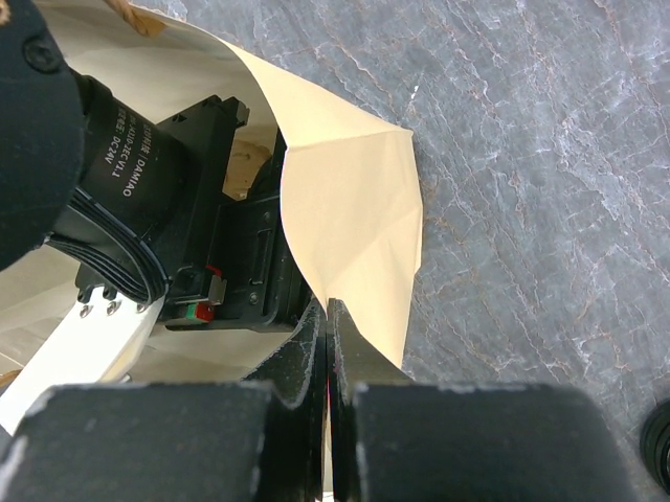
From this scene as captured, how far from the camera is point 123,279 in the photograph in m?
0.14

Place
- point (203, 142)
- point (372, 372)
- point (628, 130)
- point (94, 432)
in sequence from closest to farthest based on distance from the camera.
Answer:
point (94, 432) < point (372, 372) < point (203, 142) < point (628, 130)

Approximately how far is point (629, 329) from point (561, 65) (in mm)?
238

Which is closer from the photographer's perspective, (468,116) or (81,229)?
(81,229)

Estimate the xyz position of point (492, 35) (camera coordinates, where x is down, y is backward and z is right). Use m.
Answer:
(-0.192, -0.359, 0.141)

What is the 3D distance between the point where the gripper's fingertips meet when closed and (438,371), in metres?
0.27

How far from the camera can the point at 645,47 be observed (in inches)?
13.45

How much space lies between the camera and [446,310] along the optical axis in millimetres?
375

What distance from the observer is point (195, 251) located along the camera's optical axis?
142 mm

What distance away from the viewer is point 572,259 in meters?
0.36

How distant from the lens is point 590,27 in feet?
1.14

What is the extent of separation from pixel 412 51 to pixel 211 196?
29.5 centimetres

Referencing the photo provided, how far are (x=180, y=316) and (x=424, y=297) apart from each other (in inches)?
10.68

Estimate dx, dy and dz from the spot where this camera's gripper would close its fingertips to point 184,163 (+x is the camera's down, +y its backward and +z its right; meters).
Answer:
(-0.054, -0.005, -0.054)

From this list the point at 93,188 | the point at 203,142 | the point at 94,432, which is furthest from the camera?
the point at 203,142

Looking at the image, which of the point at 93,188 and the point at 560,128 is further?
the point at 560,128

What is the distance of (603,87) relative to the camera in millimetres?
348

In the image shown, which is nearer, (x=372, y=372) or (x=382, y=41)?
(x=372, y=372)

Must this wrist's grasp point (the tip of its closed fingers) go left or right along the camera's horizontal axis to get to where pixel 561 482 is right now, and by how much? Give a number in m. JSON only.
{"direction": "right", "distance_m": 0.019}

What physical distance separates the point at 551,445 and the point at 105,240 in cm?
14.4

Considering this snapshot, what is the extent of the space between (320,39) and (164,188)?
300mm

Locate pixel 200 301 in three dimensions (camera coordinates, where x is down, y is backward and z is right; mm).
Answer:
(17, -143, -46)

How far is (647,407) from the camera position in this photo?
353 mm

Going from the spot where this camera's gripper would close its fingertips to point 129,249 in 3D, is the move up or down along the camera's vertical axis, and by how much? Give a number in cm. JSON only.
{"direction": "up", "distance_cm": 2.2}

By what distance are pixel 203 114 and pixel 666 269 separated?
389 millimetres

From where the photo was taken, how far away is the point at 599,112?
349 millimetres

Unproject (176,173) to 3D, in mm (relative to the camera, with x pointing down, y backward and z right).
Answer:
(-29, -149, -57)
